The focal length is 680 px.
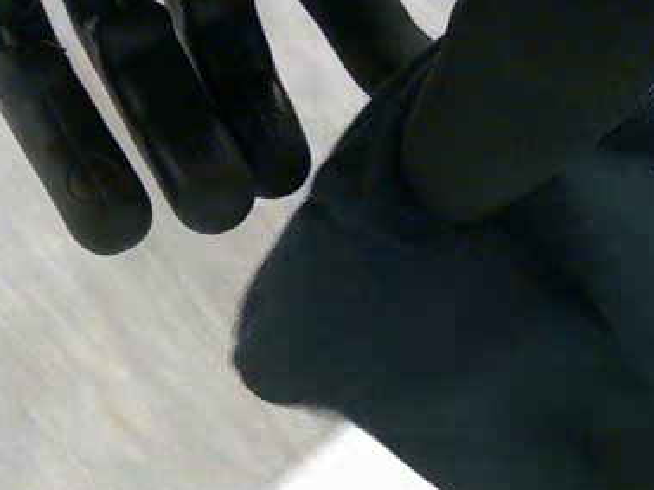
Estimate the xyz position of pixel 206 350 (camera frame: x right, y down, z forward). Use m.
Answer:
(-0.106, 0.093, 0.592)

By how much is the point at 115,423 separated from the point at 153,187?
201mm

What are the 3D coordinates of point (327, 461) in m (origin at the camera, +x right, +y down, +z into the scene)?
(0.000, 0.194, 0.612)

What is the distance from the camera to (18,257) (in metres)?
0.53

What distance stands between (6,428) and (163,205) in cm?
22.0

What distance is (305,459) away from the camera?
62.4 cm

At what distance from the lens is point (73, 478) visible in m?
0.53

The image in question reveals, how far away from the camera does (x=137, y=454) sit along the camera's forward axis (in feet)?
1.83

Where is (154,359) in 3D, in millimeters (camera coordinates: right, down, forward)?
(-147, 97, 571)

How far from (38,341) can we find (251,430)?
7.83 inches

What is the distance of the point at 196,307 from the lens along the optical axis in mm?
591

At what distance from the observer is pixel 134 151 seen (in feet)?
1.90

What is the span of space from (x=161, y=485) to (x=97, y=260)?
0.20 m

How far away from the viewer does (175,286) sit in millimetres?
585

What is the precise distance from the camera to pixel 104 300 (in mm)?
557

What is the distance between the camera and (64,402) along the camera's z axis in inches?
21.06

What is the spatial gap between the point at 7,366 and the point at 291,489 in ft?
0.86
